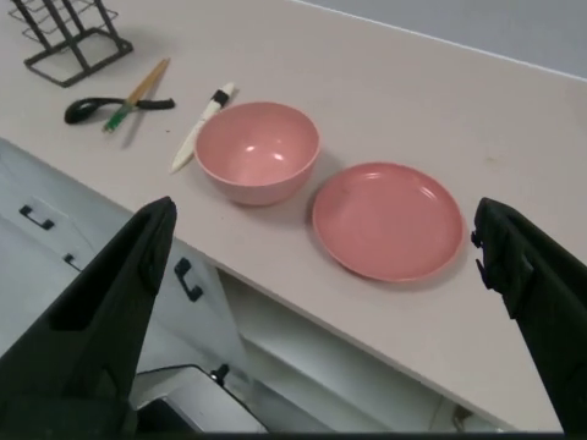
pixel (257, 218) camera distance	449mm
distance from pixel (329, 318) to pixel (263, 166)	209mm
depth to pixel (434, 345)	354mm
